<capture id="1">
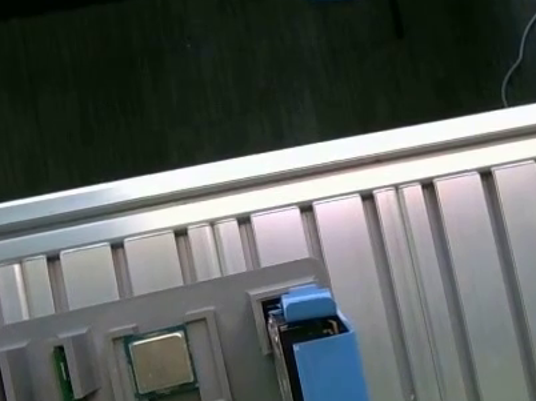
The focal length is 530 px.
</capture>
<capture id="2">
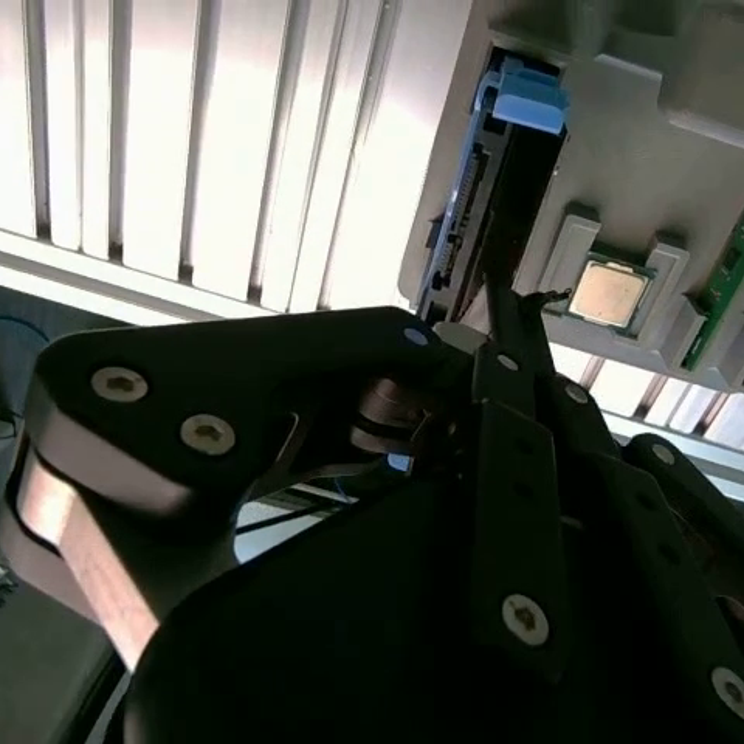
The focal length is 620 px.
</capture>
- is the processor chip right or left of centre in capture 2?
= right
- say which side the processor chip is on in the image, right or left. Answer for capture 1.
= left
